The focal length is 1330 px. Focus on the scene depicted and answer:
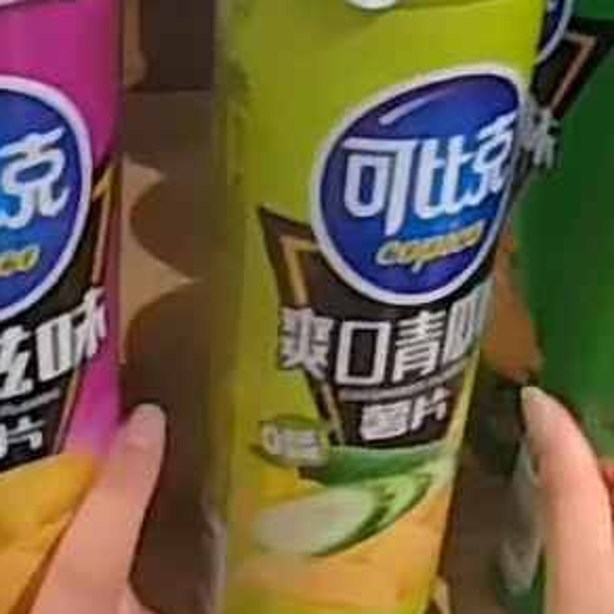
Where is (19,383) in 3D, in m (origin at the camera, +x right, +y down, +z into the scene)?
(-0.058, 0.016, 0.272)

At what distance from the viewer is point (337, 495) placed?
0.31m

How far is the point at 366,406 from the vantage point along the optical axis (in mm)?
293

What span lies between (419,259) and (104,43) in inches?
2.95

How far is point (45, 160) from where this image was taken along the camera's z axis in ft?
0.80

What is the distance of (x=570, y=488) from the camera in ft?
1.04

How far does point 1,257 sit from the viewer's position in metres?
0.25

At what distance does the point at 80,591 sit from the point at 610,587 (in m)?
0.12

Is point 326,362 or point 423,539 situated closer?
point 326,362

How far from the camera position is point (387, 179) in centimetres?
25.7

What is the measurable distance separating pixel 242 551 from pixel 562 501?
0.08 meters

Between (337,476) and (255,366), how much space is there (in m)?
0.03

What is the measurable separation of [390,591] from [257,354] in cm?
8.3

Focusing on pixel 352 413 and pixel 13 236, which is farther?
pixel 352 413

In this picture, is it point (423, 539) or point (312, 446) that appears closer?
point (312, 446)

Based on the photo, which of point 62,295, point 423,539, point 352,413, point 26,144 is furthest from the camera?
point 423,539

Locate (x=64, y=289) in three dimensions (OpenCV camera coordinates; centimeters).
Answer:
(-4.8, -0.4, 26.6)

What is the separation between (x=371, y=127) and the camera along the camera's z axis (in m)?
0.25

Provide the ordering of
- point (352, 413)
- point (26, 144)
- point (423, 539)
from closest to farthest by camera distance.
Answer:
point (26, 144) < point (352, 413) < point (423, 539)

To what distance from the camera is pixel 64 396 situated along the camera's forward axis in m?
0.28

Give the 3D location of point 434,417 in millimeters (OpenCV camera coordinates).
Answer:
(29, 25, 304)

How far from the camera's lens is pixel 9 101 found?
0.767ft

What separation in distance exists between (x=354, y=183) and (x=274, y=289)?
3.4cm
